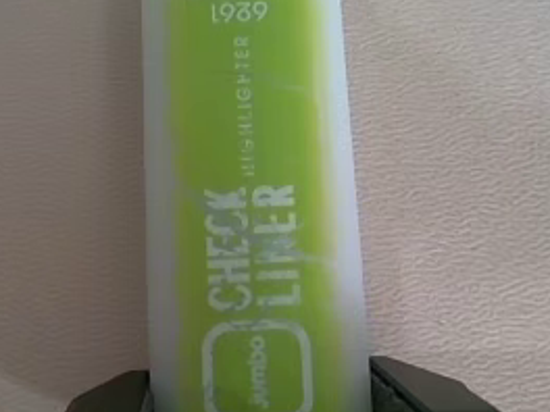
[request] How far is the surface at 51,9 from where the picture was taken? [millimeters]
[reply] approx. 117 millimeters
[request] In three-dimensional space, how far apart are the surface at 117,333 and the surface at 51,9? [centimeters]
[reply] approx. 4.7 centimeters
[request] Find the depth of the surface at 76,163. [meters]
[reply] approx. 0.110 meters
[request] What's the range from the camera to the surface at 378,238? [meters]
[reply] approx. 0.109 meters
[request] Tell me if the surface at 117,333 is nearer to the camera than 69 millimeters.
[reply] no
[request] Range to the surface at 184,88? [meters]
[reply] approx. 0.099 meters
